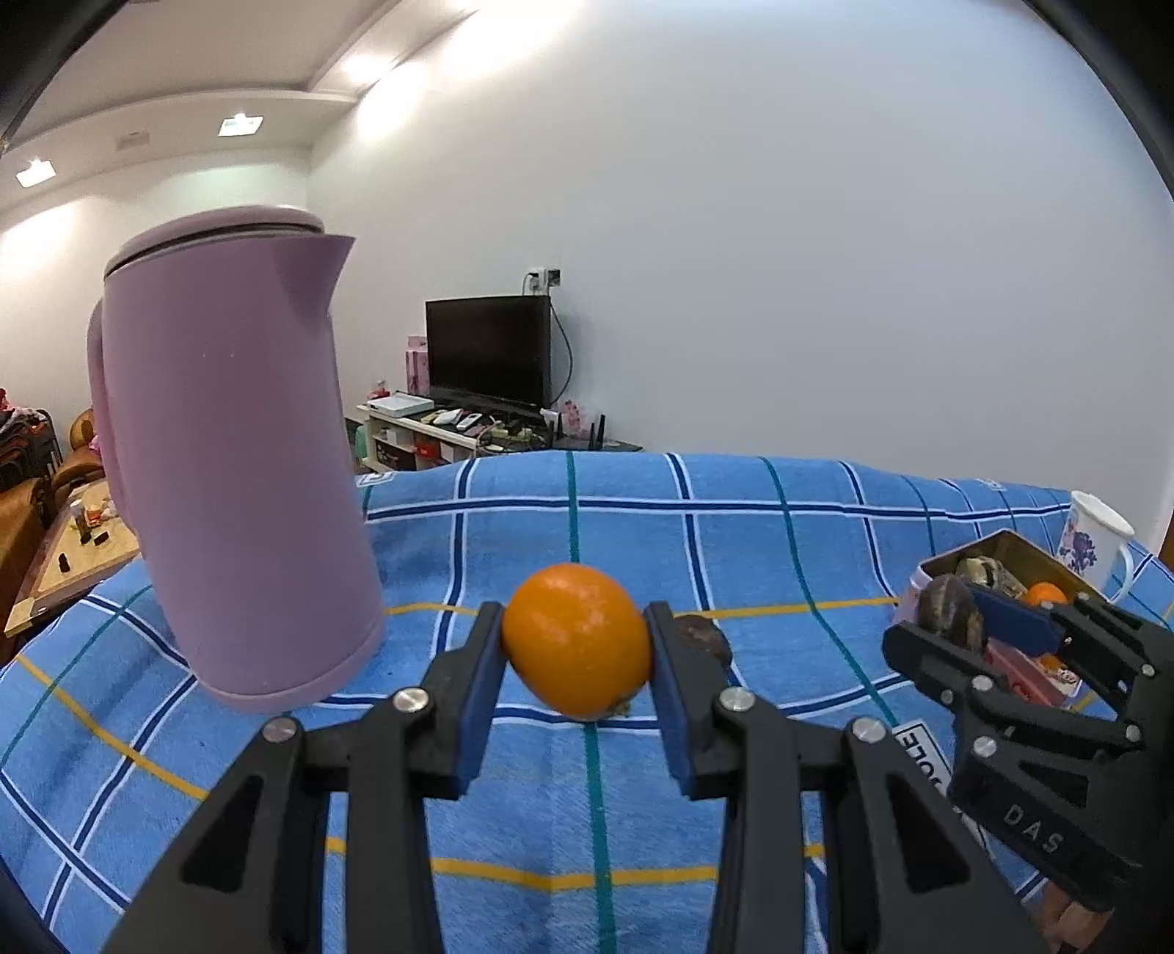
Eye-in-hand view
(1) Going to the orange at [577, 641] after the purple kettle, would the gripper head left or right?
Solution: right
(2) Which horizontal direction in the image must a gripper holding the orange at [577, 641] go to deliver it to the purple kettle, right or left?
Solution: left
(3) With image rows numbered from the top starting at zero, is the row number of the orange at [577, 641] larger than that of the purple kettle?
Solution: yes
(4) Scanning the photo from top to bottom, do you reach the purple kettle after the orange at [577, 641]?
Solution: no
